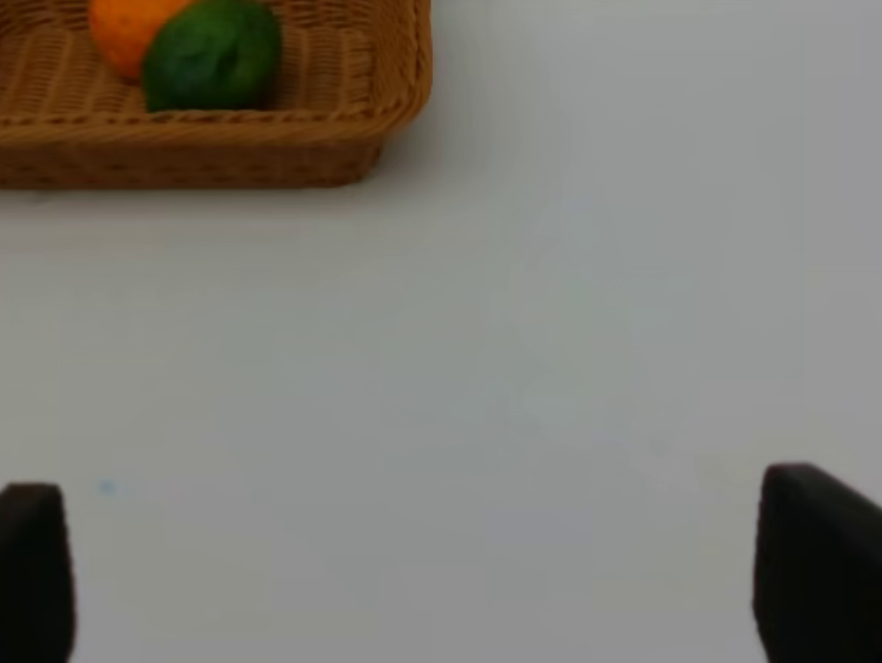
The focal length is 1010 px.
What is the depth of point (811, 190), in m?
0.540
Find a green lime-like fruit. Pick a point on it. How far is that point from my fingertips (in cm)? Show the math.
Where the fingertips would meet: at (404, 518), depth ≈ 12.0 cm
Green lime-like fruit: at (215, 55), depth ≈ 52.3 cm
Ahead = object depth - fingertip depth = 52.3 - 12.0 = 40.3 cm
Right of the fingertips ≈ -8.9 cm
Down from the fingertips ≈ -13.8 cm
Total distance = √(ahead² + right² + down²) = √(40.3² + (-8.9)² + (-13.8)²) = 43.5 cm
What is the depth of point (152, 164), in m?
0.528
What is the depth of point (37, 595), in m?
0.108
